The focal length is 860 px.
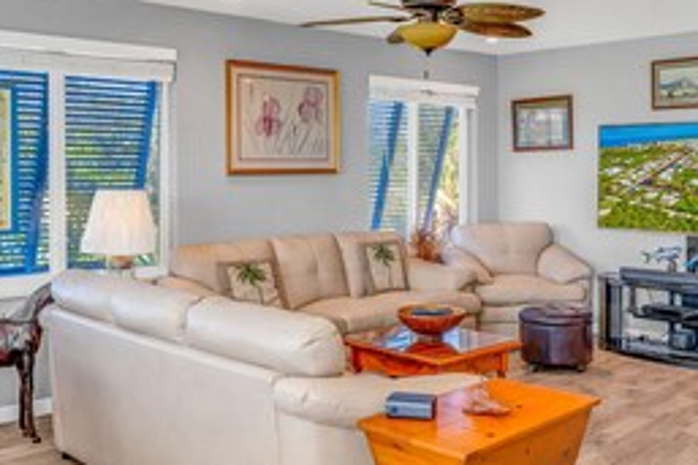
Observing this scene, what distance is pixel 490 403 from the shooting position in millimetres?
2758

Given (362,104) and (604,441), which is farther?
(362,104)

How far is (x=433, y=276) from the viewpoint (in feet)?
21.2

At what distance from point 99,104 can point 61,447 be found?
83.0 inches

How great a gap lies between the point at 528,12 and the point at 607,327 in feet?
11.8

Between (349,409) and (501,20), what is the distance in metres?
2.05

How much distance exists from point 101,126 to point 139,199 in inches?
29.6

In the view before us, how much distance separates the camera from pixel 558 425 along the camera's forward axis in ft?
8.83

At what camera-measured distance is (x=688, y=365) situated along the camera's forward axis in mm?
5940

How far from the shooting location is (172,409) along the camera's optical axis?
3334 millimetres

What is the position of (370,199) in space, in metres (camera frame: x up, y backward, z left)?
(0.27, -6.85, -0.19)

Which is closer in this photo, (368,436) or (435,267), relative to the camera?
(368,436)

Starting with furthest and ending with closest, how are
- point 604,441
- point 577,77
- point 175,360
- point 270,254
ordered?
1. point 577,77
2. point 270,254
3. point 604,441
4. point 175,360

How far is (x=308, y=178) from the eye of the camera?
6.39m

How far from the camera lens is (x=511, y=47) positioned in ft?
24.0

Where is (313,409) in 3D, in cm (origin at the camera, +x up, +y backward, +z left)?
(-54, -270, 10)

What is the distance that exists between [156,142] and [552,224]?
11.7 feet

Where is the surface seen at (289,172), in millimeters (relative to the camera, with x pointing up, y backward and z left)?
(443, -6237, 418)

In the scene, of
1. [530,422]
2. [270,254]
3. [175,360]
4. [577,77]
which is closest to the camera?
[530,422]

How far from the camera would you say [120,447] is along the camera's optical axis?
3766 millimetres

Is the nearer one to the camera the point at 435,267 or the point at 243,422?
the point at 243,422

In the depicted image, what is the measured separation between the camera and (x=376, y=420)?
271 cm

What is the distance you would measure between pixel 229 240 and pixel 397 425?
3.49 m
